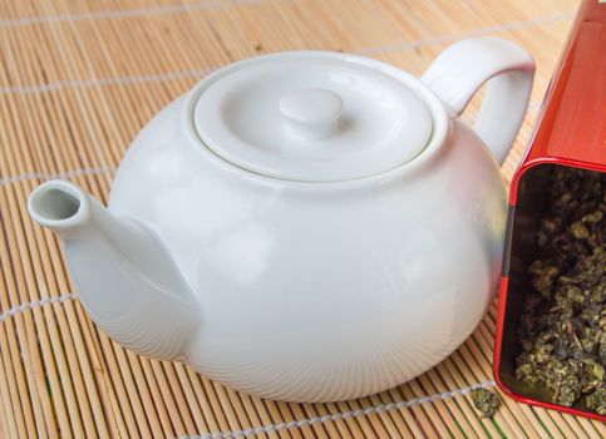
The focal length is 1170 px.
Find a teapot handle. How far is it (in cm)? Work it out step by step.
Pixel: (498, 89)
Opposite edges: (456, 43), (517, 132)
Span in the image = √((517 − 456)² + (132 − 43)²) = 108 px
Physical span ≈ 4.4 cm
Depth = focal length × physical span ÷ span in the image = 1170 × 4.4 ÷ 108 = 47.7 cm
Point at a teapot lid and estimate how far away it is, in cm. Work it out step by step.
Pixel: (311, 117)
Opposite edges: (196, 112), (429, 122)
Span in the image = √((429 − 196)² + (122 − 112)²) = 233 px
Physical span ≈ 8.6 cm
Depth = focal length × physical span ÷ span in the image = 1170 × 8.6 ÷ 233 = 43.2 cm
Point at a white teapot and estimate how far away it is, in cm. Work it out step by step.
Pixel: (303, 222)
Opposite edges: (80, 290), (502, 158)
Span in the image = √((502 − 80)² + (290 − 158)²) = 442 px
Physical span ≈ 15.7 cm
Depth = focal length × physical span ÷ span in the image = 1170 × 15.7 ÷ 442 = 41.6 cm
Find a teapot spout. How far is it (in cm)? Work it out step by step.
Pixel: (119, 271)
Opposite edges: (44, 183), (183, 349)
Span in the image = √((183 − 44)² + (349 − 183)²) = 217 px
Physical span ≈ 7.5 cm
Depth = focal length × physical span ÷ span in the image = 1170 × 7.5 ÷ 217 = 40.4 cm
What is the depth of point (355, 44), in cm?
71.6
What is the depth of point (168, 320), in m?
0.417
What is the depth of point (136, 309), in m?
0.410
